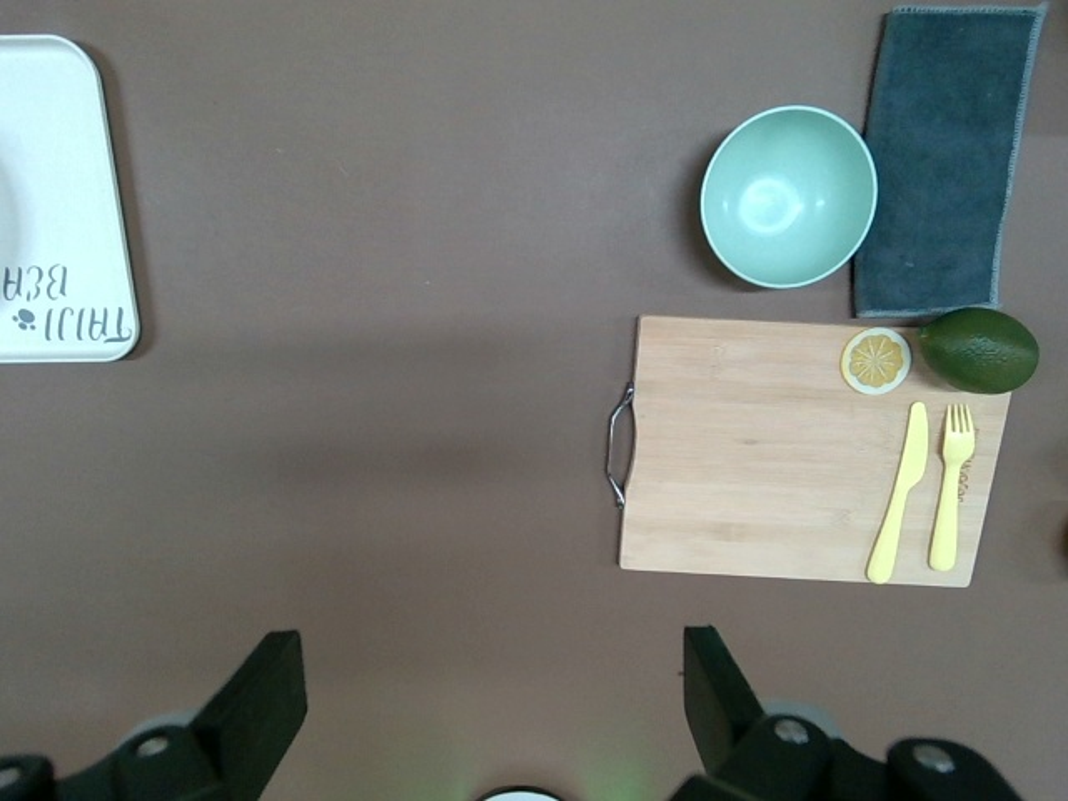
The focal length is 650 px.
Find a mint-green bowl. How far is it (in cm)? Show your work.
Pixel: (788, 197)
Endpoints: (788, 107), (788, 287)
Apparent size = 287 - 107 = 180 px
Physical size ≈ 13.5 cm
Depth = focal length · physical size / apparent size = 650 · 13.5 / 180 = 48.8 cm
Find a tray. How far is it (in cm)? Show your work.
Pixel: (67, 201)
Endpoints: (70, 42), (70, 362)
Apparent size = 362 - 42 = 320 px
Physical size ≈ 26.7 cm
Depth = focal length · physical size / apparent size = 650 · 26.7 / 320 = 54.2 cm
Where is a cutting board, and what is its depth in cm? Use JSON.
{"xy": [766, 451], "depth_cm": 57.5}
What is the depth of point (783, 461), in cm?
57.7
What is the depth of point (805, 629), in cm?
61.8
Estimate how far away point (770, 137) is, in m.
0.506
